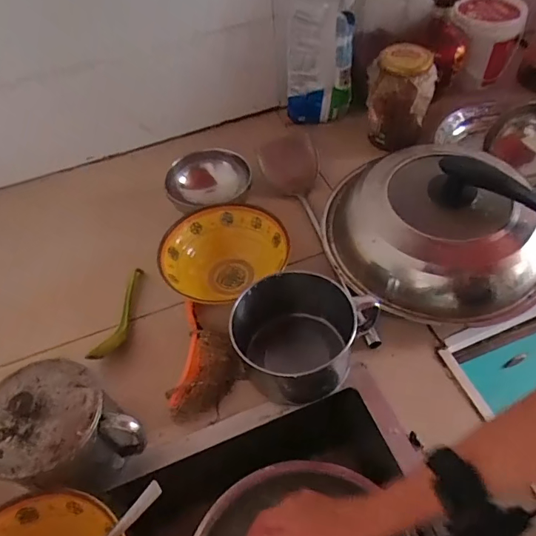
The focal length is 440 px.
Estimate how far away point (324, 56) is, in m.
0.726
